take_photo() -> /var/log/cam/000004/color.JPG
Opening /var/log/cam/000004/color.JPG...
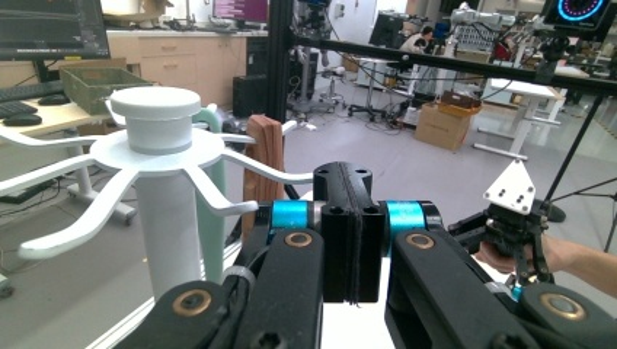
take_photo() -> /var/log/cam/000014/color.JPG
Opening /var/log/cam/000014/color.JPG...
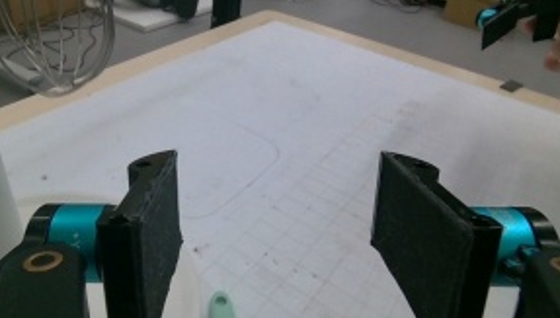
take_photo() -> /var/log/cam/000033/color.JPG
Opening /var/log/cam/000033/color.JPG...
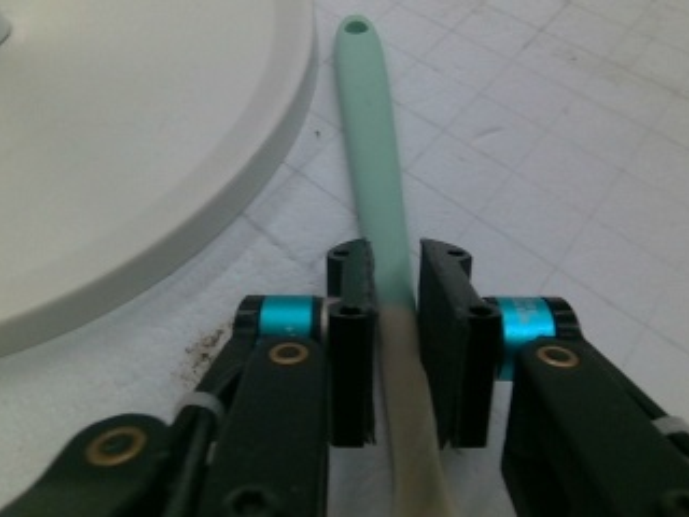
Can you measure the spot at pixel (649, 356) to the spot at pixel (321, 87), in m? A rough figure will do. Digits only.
0.1
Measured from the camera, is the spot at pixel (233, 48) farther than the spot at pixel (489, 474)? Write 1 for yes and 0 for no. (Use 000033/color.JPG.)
1
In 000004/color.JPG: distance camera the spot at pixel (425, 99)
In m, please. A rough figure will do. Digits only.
3.5
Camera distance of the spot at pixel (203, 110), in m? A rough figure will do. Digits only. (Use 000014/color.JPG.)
0.5
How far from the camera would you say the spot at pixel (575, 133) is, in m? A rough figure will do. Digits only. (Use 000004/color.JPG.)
4.2
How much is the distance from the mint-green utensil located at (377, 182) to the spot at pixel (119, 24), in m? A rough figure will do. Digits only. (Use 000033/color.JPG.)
0.1
